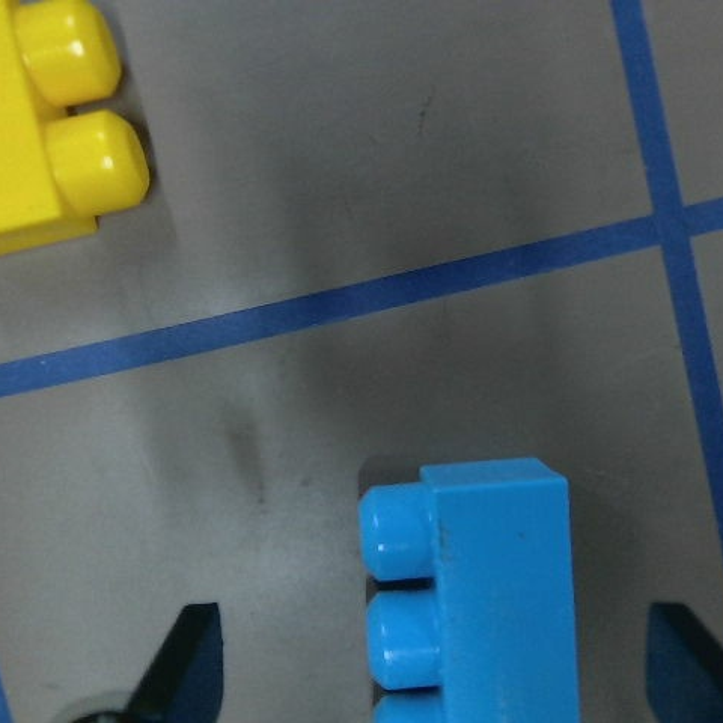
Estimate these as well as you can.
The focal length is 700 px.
**Describe the move, relative to the hand, that would put the fingertips at the yellow brick at (6, 130). Answer in centimeters. Round it. Answer in a sentence.**
Head 11 centimetres to the left, 11 centimetres up and 3 centimetres forward.

